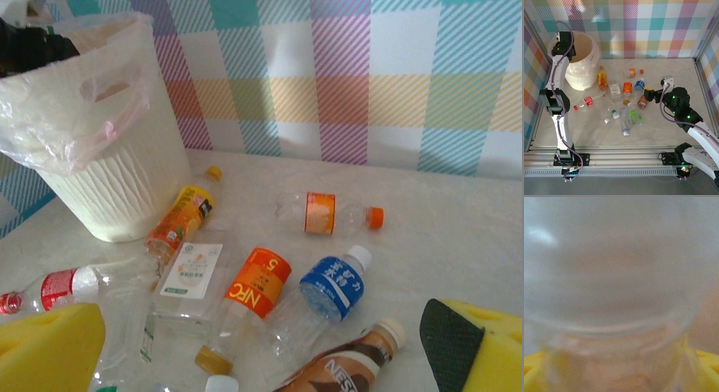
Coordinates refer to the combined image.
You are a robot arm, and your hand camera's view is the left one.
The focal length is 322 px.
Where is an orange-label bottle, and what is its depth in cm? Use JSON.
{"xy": [259, 284], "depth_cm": 37.2}
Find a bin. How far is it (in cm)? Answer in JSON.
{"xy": [107, 180], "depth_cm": 46.8}
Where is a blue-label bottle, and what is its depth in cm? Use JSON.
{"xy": [330, 286], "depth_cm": 34.7}
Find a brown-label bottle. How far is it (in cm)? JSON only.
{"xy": [347, 369], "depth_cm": 28.8}
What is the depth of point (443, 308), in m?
0.082
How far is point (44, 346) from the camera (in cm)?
7.0
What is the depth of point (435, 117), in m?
0.500
